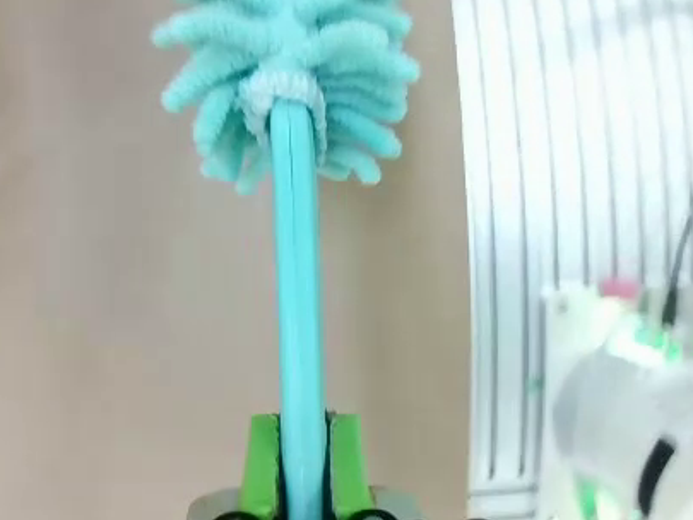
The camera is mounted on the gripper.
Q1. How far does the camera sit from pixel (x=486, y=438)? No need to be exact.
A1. around 56cm

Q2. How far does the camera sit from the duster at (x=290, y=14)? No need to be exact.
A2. around 13cm

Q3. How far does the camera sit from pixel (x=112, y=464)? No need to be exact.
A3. around 42cm

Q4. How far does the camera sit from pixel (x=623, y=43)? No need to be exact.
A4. around 54cm

